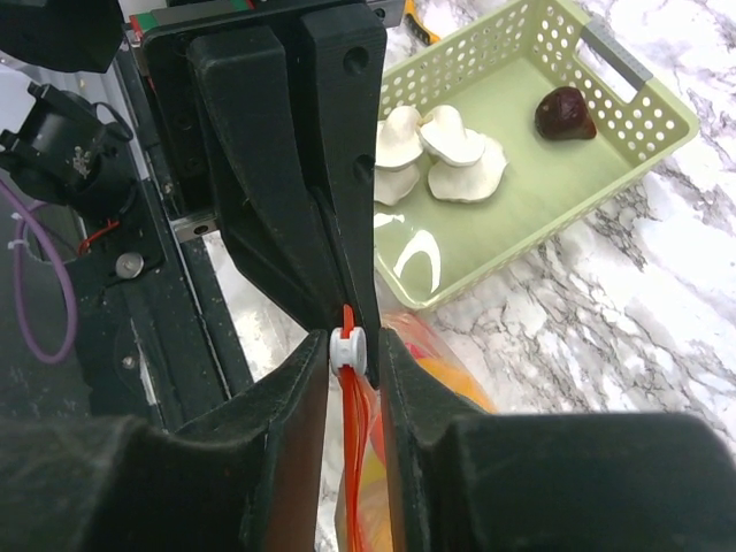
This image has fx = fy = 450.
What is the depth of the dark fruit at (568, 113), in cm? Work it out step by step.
Real size ≈ 5.1 cm
Edge pixels: (535, 113), (589, 113)
Size in pixels = 589 - 535 = 54 px
Distance from the camera = focal length * real size / size in pixels = 450 * 5.1 / 54 = 42.5 cm
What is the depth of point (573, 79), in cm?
46.1
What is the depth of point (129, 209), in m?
0.49
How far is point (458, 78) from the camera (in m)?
0.48
